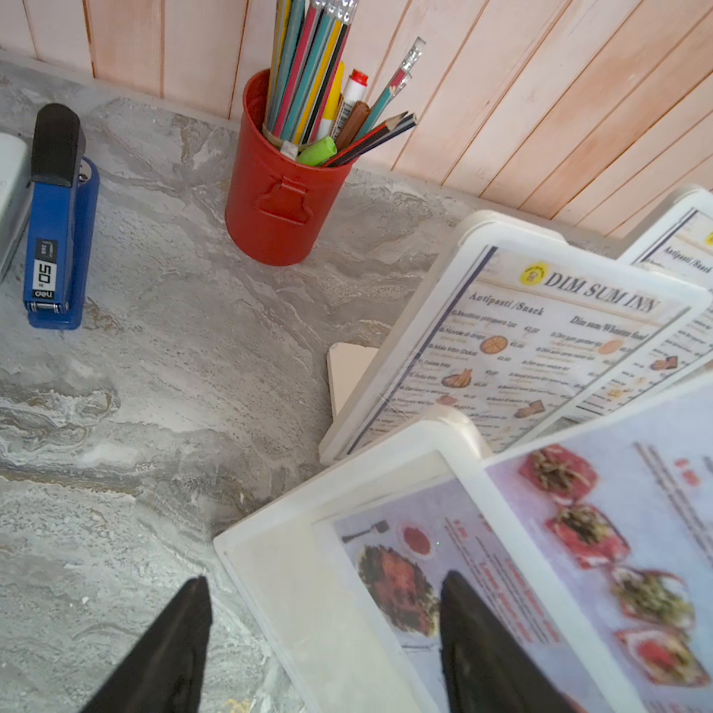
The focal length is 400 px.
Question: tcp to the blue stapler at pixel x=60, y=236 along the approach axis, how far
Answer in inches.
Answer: Estimated 8.7 in.

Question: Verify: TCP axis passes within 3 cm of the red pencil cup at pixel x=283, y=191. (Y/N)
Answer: N

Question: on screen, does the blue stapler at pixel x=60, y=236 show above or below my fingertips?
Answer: The blue stapler at pixel x=60, y=236 appears above the fingertips in the photo.

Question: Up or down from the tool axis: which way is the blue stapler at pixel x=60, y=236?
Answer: For pointing at the blue stapler at pixel x=60, y=236, the required vertical shift in the tool frame is up.

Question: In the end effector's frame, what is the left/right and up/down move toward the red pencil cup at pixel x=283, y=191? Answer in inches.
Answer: It's 1.2 in left and 2.4 in up in the gripper's frame.

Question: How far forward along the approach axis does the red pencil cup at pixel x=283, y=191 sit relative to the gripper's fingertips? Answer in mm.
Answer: Looks like 257 mm.

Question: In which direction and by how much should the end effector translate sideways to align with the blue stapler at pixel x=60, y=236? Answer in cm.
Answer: Roughly 18.1 cm left.

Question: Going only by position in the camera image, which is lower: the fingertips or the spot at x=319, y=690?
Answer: The spot at x=319, y=690 is lower in the camera image.

